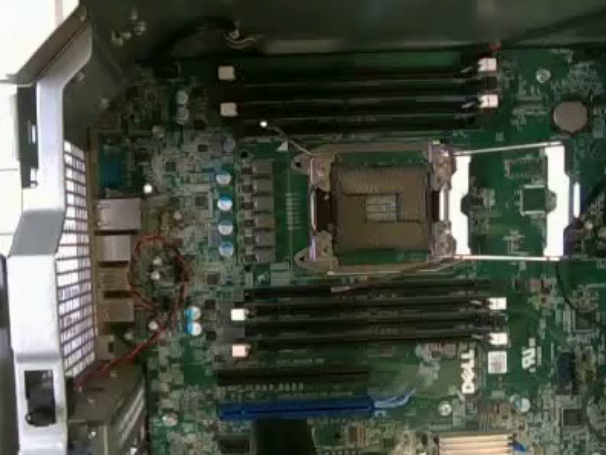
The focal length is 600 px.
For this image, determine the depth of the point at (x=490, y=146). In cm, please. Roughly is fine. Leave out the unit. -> 38
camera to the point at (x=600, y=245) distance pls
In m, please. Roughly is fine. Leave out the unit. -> 0.39
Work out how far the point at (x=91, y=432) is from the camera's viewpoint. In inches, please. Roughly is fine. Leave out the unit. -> 9
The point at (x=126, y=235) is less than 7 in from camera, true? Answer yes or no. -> no
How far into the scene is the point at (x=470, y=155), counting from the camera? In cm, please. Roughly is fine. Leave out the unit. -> 38
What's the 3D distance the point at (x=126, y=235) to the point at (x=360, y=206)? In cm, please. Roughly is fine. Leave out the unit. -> 14
